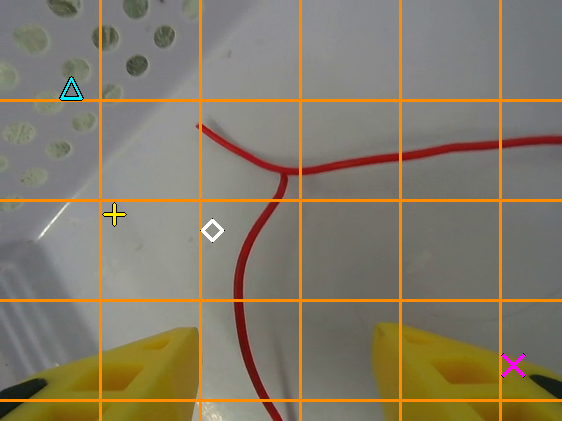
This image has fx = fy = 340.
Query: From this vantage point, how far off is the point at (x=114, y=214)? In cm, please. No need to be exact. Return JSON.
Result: {"value_cm": 14}
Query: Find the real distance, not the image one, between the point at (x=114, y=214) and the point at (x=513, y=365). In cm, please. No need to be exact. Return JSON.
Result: {"value_cm": 14}
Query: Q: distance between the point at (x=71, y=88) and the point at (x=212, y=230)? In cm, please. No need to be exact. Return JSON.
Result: {"value_cm": 7}
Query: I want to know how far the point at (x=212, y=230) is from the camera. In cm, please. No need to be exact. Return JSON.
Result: {"value_cm": 13}
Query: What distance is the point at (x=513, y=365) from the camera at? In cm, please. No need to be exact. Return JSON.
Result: {"value_cm": 7}
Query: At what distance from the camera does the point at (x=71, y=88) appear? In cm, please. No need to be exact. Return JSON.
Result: {"value_cm": 12}
